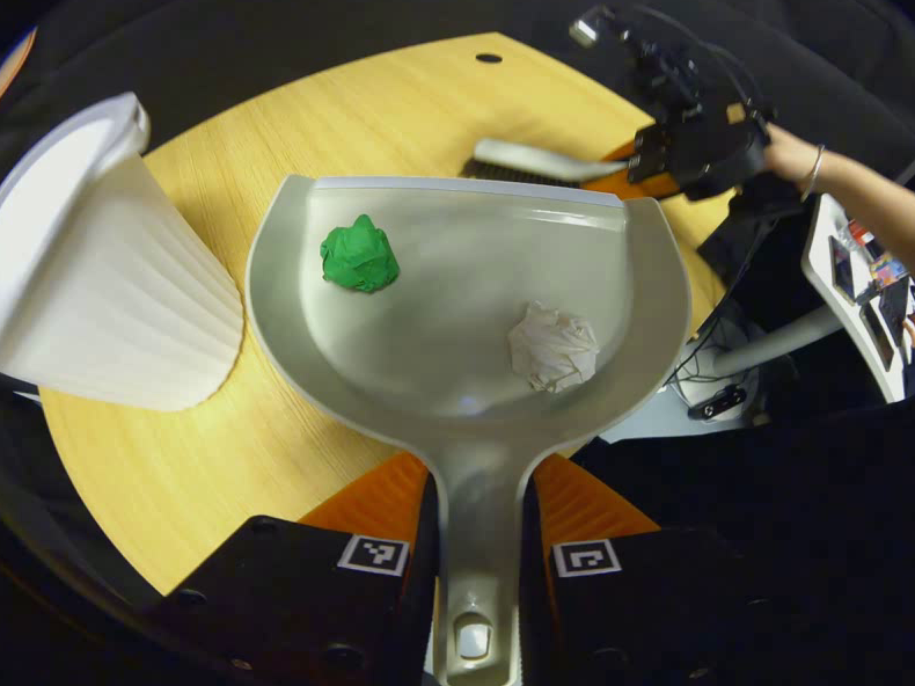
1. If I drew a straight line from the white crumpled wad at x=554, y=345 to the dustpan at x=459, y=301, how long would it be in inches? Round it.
2
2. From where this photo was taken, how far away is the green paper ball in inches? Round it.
6
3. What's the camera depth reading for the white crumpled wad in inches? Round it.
6
